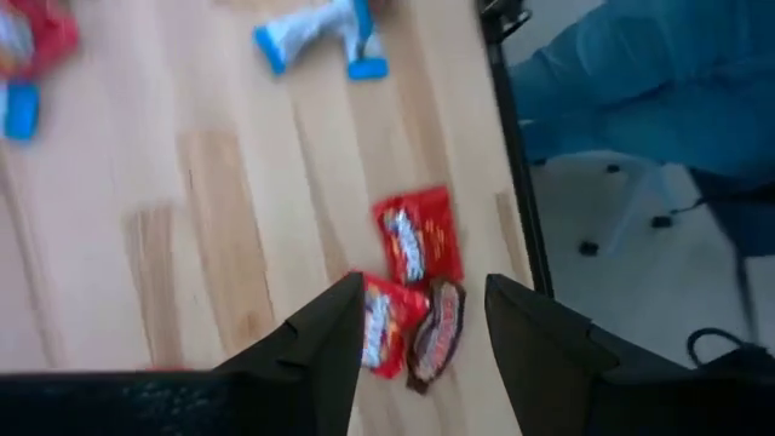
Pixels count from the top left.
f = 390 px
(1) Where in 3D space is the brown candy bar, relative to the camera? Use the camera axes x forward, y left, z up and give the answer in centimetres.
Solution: 30.6, -3.2, -10.1
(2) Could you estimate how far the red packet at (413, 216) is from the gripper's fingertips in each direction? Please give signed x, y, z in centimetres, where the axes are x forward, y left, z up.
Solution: 21.5, -0.9, 2.4
